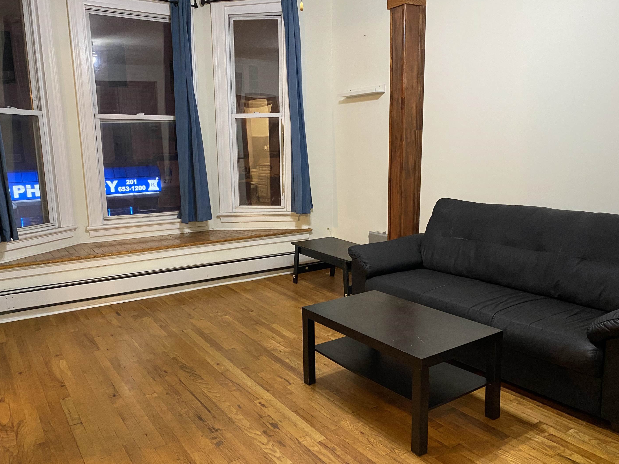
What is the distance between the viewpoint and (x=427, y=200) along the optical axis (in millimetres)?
4271

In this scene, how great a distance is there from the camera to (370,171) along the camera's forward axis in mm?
4834

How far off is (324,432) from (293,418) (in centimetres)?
19

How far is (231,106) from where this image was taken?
4939 millimetres

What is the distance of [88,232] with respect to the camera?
444cm

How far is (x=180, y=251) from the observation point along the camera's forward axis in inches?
174

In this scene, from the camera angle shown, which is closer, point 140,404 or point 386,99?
point 140,404

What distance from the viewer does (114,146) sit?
459 centimetres

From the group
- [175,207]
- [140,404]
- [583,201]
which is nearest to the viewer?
[140,404]

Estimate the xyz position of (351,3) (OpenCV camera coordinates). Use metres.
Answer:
(0.41, -2.24, 4.82)

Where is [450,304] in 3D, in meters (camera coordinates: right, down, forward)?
(0.81, 0.41, 2.81)

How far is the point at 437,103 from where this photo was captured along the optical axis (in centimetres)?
409

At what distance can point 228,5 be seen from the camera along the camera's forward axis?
15.6 feet

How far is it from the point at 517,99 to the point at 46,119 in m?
3.72

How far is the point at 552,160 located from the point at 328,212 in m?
2.50

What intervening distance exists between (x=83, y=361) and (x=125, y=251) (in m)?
1.30

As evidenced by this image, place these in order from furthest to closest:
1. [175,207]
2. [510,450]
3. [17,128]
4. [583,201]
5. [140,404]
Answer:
[175,207], [17,128], [583,201], [140,404], [510,450]

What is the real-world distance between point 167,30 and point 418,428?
4.28 metres

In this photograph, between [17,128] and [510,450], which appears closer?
[510,450]

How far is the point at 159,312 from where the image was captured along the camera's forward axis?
3.91 meters

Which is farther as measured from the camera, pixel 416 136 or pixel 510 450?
pixel 416 136

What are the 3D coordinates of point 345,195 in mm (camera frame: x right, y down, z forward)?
(382, -382, 5179)

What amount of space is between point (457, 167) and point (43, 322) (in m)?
3.48
